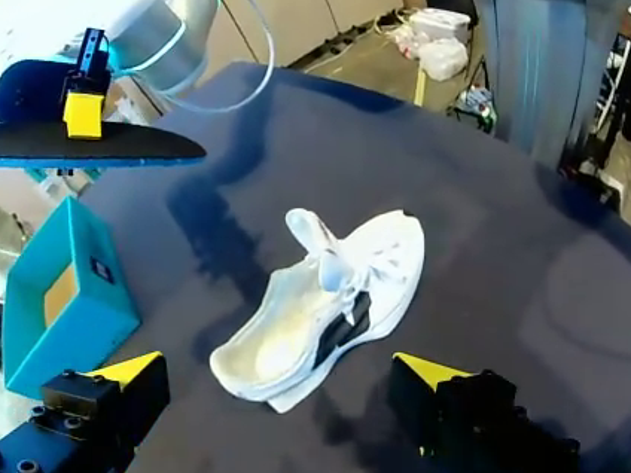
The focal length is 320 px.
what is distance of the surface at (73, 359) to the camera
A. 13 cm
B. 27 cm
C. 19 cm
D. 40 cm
D

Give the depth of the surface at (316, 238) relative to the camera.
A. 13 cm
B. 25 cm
B

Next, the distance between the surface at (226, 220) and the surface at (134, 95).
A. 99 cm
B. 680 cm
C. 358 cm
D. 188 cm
D

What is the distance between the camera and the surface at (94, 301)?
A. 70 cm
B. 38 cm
B

